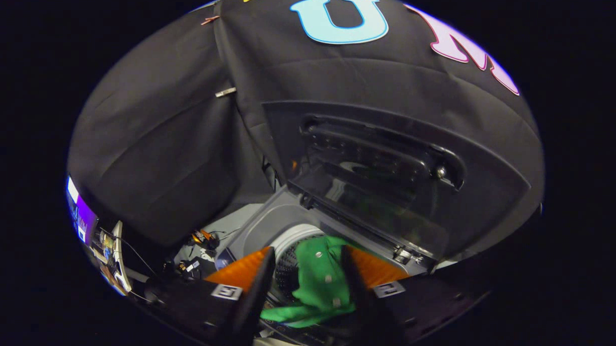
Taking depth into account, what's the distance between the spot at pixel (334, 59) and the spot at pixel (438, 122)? about 40.2 cm
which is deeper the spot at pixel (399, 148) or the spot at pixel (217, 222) the spot at pixel (217, 222)
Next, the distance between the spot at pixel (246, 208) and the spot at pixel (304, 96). about 94.0 cm
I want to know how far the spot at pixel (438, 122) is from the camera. about 36.9 cm
